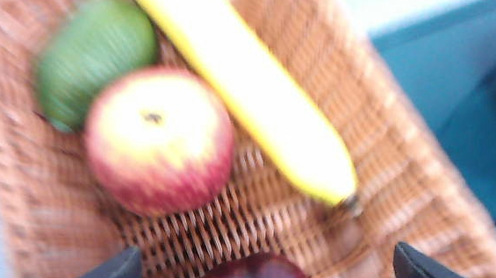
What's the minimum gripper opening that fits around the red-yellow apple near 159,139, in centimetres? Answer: 6.7
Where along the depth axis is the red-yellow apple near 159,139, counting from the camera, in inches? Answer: 6.9
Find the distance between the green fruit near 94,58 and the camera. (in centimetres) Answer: 20.7
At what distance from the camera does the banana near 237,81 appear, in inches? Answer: 8.4
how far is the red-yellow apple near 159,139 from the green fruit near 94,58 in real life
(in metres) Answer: 0.069
